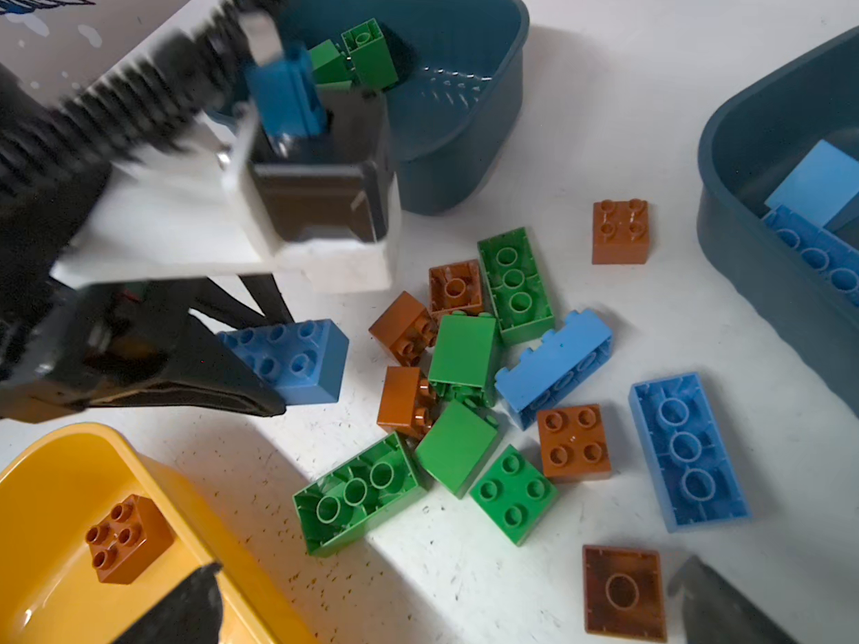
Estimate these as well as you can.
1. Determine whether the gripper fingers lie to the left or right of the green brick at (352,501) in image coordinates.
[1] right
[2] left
1
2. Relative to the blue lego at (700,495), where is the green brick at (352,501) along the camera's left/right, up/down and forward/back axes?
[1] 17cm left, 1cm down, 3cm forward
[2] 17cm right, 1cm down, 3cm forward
1
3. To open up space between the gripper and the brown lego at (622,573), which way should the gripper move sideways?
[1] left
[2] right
1
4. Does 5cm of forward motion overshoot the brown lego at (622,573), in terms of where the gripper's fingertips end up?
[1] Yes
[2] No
2
